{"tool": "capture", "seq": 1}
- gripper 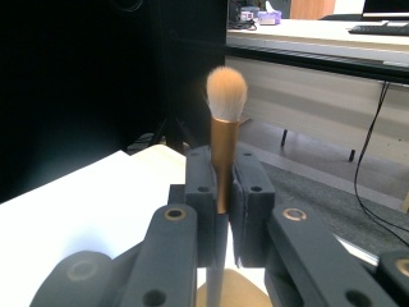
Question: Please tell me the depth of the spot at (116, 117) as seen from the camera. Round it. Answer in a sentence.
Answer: In this image, the depth of the spot at (116, 117) is roughly 1.4 meters.

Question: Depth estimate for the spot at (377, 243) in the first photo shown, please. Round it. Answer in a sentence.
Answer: The camera sees the spot at (377, 243) in the first photo shown at a depth of 1.2 meters.

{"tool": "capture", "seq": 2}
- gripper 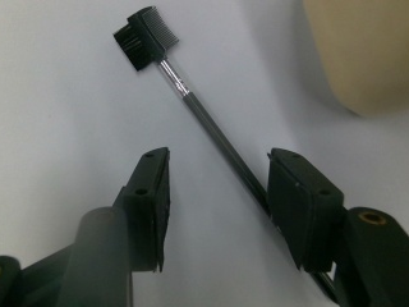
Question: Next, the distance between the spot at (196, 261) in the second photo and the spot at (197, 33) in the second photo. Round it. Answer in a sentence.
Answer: The spot at (196, 261) in the second photo and the spot at (197, 33) in the second photo are 0.1 meters apart.

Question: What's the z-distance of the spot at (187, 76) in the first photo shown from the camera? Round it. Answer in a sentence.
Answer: From where the picture was taken, the spot at (187, 76) in the first photo shown is about 1.3 meters away.

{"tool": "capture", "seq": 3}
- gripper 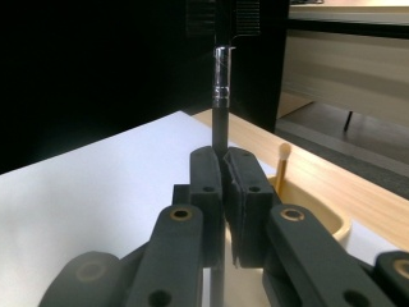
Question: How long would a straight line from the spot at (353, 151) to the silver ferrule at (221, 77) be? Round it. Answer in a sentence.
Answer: As the crow flies, the spot at (353, 151) to the silver ferrule at (221, 77) is 1.7 meters.

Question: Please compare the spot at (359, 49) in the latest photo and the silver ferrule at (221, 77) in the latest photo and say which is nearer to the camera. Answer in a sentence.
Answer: Between the spot at (359, 49) in the latest photo and the silver ferrule at (221, 77) in the latest photo, the one more in the foreground is the silver ferrule at (221, 77) in the latest photo.

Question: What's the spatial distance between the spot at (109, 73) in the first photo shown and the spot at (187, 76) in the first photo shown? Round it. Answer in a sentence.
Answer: The spot at (109, 73) in the first photo shown and the spot at (187, 76) in the first photo shown sit about 0.4 meters from each other.

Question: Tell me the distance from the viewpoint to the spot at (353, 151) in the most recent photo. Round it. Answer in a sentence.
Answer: The scene depth at the spot at (353, 151) in the most recent photo is 1.6 meters.

